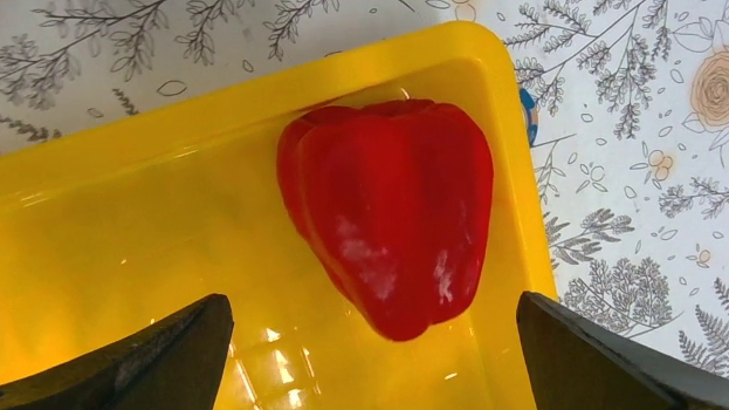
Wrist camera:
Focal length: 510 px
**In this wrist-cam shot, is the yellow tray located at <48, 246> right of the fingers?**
Nope.

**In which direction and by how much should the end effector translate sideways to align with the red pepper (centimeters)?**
0.4 cm to the right, roughly.

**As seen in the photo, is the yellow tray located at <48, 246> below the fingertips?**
Nope.

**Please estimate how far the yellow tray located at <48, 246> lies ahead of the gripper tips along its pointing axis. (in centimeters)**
Looks like 4.1 cm.

